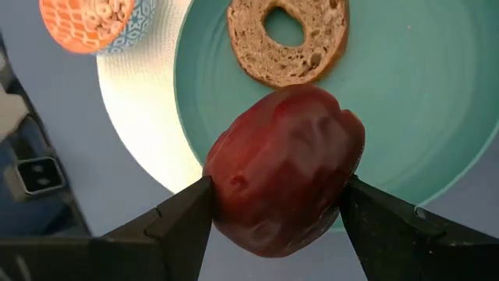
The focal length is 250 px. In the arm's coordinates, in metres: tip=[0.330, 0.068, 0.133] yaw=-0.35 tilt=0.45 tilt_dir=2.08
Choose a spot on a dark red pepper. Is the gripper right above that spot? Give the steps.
Dark red pepper: pixel (284, 168)
Going straight down, the gripper lands at: (274, 183)
Offset right in the image ≈ 0.009 m
Offset up in the image ≈ 0.011 m
Image right, in the arm's axes = (cos(yaw), sin(yaw)) = (cos(-0.35), sin(-0.35)) = (0.939, -0.343)
Image up, in the arm's axes = (-sin(yaw), cos(yaw)) = (0.343, 0.939)
Move = offset right * image right + offset up * image up = 0.009 * (0.939, -0.343) + 0.011 * (0.343, 0.939) = (0.012, 0.007) m
Goal = tip + move = (0.330, 0.068) + (0.012, 0.007) = (0.342, 0.075) m
Distance to move = sqrt(0.012^2 + 0.007^2) = 0.014 m
Lined up (within 0.02 m)? 0.014 < 0.02, so yes
